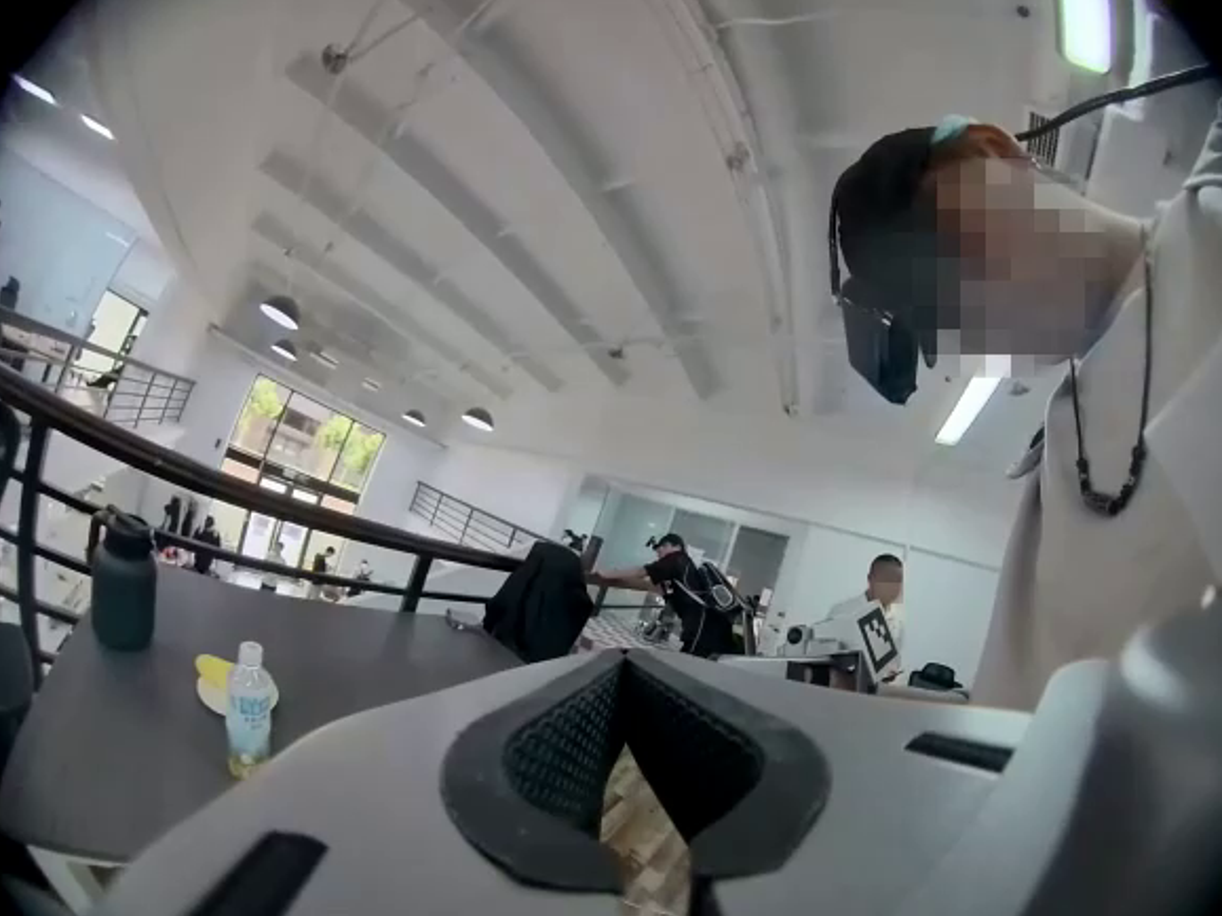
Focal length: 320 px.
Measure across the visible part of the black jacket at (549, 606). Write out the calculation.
True size ≈ 32.0 cm
Endpoints: (509, 575), (579, 630)
Size in pixels = √((579 − 509)² + (630 − 575)²) = 89 px
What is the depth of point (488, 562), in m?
1.262
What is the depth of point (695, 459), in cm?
389.1
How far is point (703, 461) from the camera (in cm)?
383.8
